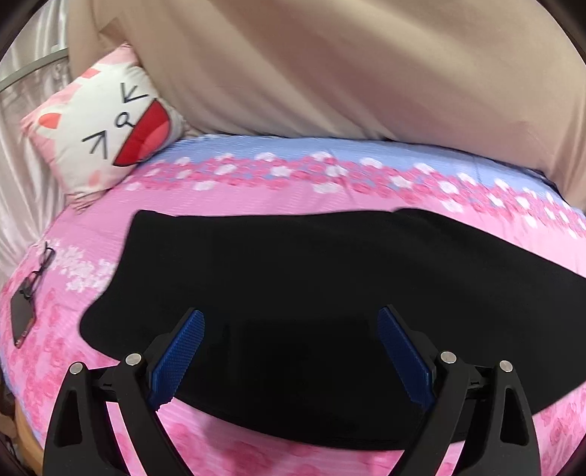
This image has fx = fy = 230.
Depth to the pink flowered bed sheet at pixel (253,197), please.
Answer:
0.320 metres
Please give distance of the black pants at pixel (309,287) from the point at (146,245).
Answer:
0.179 metres
How far is the beige curtain at pixel (328,70) from where the picture was taken?
Answer:
0.313 metres
How much extra distance from the camera does the point at (433,198) have compared with the black pants at pixel (309,287)?
Answer:
0.114 metres
distance from camera to the point at (159,382)?
Answer:
0.060 metres
I'm wondering how far the beige curtain at pixel (328,70) is from the pink flowered bed sheet at pixel (253,197).
Answer:
0.254 metres
